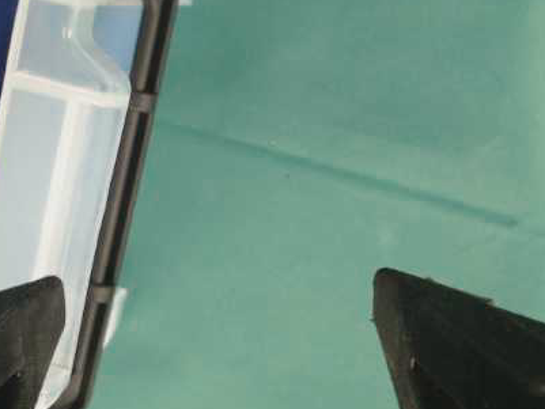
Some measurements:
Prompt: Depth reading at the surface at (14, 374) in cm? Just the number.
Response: 13.4

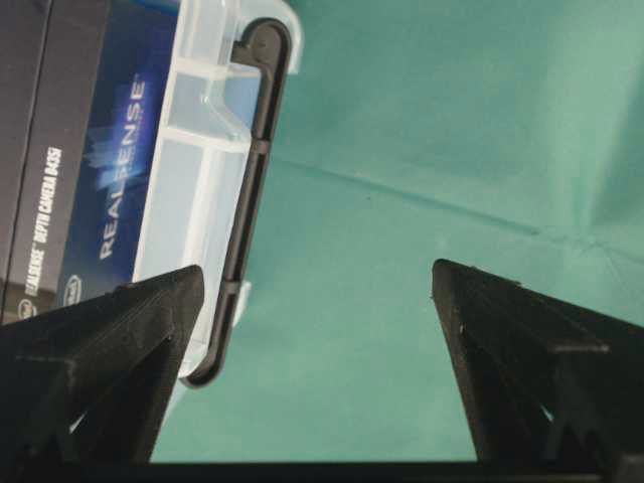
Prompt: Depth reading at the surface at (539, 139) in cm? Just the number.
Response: 34.1

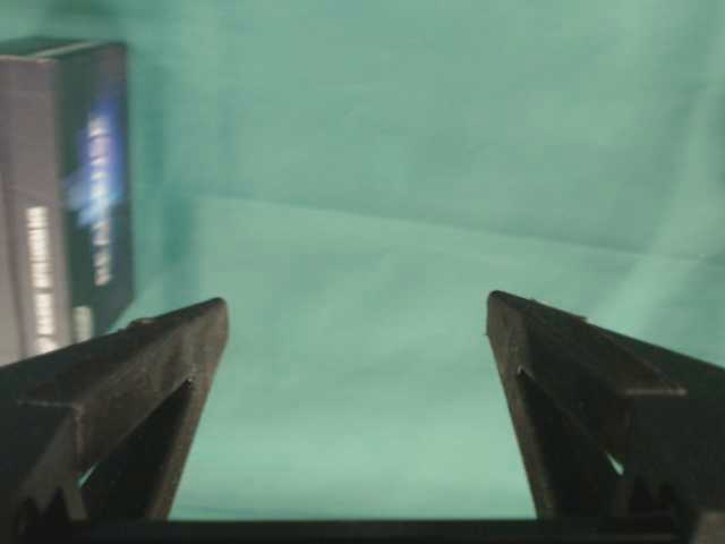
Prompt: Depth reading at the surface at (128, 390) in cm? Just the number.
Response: 11.0

